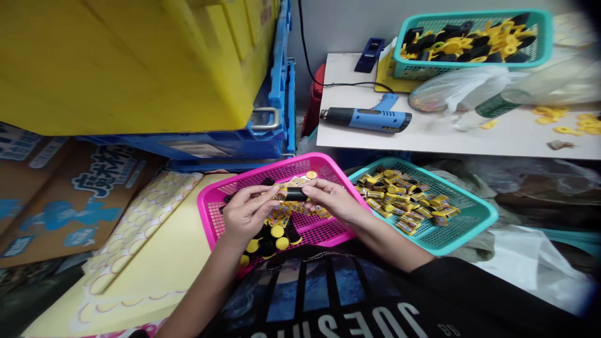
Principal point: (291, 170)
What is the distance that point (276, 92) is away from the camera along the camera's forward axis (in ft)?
0.821

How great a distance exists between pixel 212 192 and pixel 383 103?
24.10 inches

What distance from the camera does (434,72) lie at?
444 millimetres

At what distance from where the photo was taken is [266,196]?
218 mm

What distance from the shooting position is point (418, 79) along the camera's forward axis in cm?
48.9

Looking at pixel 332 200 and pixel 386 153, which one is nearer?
pixel 332 200

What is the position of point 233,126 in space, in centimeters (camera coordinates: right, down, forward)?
(-7.9, -7.9, 20.0)

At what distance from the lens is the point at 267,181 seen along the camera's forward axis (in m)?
0.408

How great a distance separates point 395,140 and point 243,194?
1.585 ft

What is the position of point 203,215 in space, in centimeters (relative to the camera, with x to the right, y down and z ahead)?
(-20.6, 13.8, 34.3)

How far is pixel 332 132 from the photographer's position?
1.539 ft

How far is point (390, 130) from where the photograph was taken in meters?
0.427

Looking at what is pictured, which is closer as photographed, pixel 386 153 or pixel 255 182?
pixel 255 182

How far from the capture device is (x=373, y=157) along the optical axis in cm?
61.0

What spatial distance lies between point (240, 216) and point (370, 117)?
0.457 m

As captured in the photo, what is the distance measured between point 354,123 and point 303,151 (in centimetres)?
30.9

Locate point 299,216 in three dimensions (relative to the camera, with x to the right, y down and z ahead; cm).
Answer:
(2.1, 16.9, 40.8)

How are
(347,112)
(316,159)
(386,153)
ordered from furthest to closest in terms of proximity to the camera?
(386,153), (347,112), (316,159)

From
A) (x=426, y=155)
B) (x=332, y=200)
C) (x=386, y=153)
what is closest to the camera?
(x=332, y=200)

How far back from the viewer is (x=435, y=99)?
0.426m

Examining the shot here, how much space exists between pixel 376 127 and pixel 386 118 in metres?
0.038

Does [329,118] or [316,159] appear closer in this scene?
[316,159]

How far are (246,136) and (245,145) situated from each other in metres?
0.091
